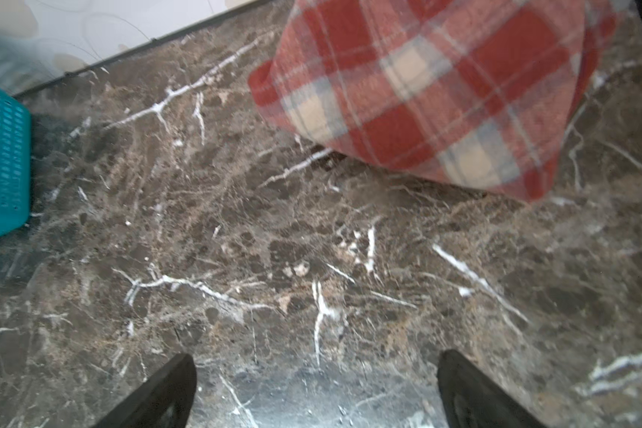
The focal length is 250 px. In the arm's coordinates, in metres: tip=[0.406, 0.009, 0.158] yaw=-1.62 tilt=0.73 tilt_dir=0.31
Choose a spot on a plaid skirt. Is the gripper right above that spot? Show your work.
Plaid skirt: at (436, 92)
Spot straight below the gripper: (361, 314)
Gap right in the picture ~ 0.070 m
Gap up in the picture ~ 0.162 m
Picture right, in the arm's axes = (cos(yaw), sin(yaw)) = (cos(-1.62), sin(-1.62)) = (-0.049, -0.999)
Picture up, in the arm's axes = (-sin(yaw), cos(yaw)) = (0.999, -0.049)
Move = gap right * picture right + gap up * picture up = 0.070 * (-0.049, -0.999) + 0.162 * (0.999, -0.049) = (0.158, -0.078) m
Goal = tip + move = (0.406, 0.009) + (0.158, -0.078) = (0.564, -0.069) m
Distance to move = sqrt(0.158**2 + (-0.078)**2) = 0.176 m
Lined up (within 0.02 m)? 0.176 >= 0.02, so no
